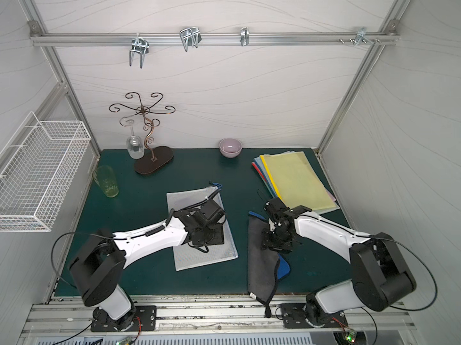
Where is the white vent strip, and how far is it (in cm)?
(285, 340), 71.7 cm
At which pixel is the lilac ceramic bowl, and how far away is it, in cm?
(229, 148), 121.4 cm
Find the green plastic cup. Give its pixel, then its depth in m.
(104, 177), 1.009 m
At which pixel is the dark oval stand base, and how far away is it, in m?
(154, 160), 1.185 m
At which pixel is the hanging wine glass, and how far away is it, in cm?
(134, 149), 99.5 cm
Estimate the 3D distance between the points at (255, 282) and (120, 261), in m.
0.55
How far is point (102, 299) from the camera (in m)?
0.46
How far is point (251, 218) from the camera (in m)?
0.94
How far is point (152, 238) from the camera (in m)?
0.52
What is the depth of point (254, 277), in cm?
82.6
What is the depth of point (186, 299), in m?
0.81
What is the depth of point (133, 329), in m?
0.72
